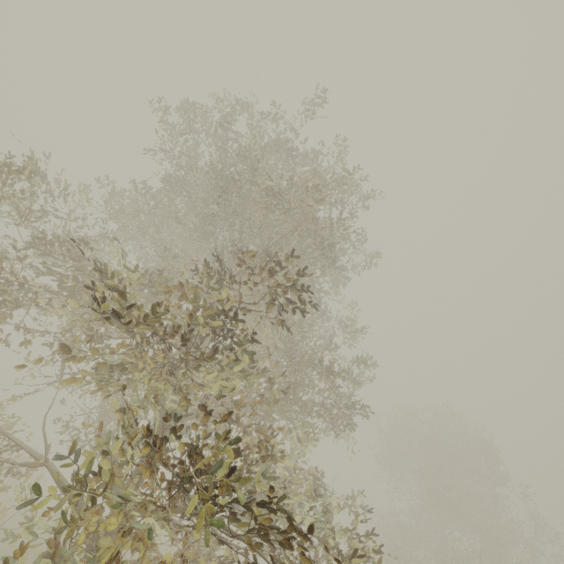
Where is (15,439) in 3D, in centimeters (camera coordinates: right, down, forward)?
(-537, 317, 568)

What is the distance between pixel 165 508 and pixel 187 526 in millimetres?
435

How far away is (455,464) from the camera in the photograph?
2503 cm

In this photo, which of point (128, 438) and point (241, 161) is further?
point (241, 161)

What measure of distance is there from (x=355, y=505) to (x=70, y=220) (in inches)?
422

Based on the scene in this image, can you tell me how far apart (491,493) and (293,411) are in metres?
26.0

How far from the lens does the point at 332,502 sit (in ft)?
19.7

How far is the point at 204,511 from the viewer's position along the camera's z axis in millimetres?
2197

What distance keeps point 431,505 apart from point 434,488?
226 cm

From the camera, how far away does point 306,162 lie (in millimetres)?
8734

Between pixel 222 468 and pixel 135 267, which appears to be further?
pixel 135 267

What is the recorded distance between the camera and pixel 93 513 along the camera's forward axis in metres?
2.66

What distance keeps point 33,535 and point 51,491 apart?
313 cm

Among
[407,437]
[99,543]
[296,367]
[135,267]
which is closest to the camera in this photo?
[99,543]

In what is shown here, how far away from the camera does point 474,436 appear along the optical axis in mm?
26844

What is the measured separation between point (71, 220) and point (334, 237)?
7040 mm

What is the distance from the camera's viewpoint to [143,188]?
8562mm

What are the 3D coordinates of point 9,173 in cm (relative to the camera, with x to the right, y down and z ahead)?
(-514, -205, 532)

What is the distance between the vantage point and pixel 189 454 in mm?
2875

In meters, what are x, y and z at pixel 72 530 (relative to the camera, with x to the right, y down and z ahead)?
(-2.02, 2.40, 2.72)

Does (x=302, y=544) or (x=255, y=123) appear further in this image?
(x=255, y=123)

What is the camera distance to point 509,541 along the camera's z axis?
21516 mm

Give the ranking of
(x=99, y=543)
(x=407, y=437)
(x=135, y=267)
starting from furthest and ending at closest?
(x=407, y=437)
(x=135, y=267)
(x=99, y=543)
